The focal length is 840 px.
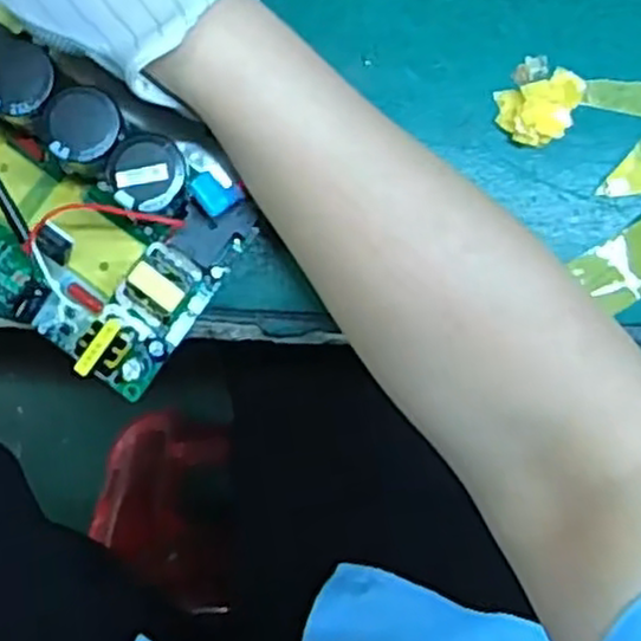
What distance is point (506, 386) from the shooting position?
11.29 inches

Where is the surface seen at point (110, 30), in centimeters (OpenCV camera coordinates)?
(-7.3, -10.1, 27.4)

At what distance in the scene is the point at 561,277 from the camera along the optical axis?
0.302m

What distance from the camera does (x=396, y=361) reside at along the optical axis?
0.312 meters

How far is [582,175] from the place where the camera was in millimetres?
372

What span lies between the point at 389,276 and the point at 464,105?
0.120 m

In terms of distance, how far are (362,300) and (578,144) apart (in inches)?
5.56

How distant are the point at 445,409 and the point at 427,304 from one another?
0.046 meters

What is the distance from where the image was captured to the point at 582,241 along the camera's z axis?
0.373m

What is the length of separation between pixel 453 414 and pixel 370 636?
0.641ft

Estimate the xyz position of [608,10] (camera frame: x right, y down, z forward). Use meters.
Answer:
(0.133, -0.143, 0.373)

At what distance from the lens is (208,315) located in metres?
0.363

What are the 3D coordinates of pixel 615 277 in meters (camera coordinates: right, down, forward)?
(0.126, -0.021, 0.369)

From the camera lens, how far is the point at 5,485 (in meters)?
0.516

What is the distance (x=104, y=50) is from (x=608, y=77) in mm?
227

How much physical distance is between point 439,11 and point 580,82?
70 millimetres

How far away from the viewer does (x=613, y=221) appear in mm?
373

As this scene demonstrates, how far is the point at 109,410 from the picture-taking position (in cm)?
107.6
